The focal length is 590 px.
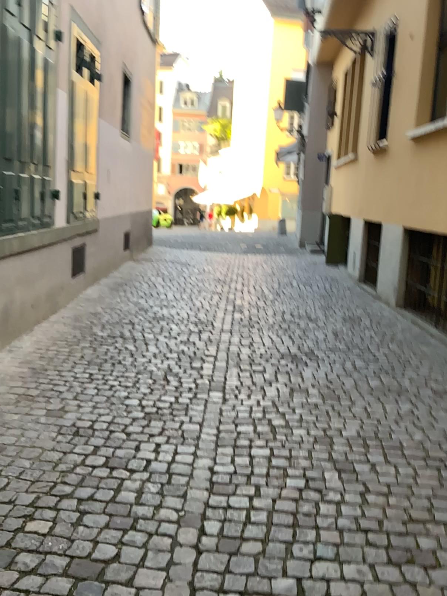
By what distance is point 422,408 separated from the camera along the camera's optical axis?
3.93 m

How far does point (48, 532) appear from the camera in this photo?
2.28m

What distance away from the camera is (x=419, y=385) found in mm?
4391

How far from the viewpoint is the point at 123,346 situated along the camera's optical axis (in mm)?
4730

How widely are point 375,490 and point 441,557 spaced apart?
1.63 feet

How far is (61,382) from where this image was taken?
3903 mm

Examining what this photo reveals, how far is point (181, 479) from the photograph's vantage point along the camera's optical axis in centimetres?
277

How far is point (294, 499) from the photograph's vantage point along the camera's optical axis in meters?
2.64

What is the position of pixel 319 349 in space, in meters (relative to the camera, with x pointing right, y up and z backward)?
(0.80, -0.43, -4.92)

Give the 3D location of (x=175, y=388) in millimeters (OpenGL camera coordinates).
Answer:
(-319, -602, -3989)

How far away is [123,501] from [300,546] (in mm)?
761

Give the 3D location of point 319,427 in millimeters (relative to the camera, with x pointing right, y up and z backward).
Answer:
(557, -747, -3461)

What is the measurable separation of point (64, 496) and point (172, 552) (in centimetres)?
58

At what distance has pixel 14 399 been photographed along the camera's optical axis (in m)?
3.55

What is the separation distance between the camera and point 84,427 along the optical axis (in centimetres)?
326
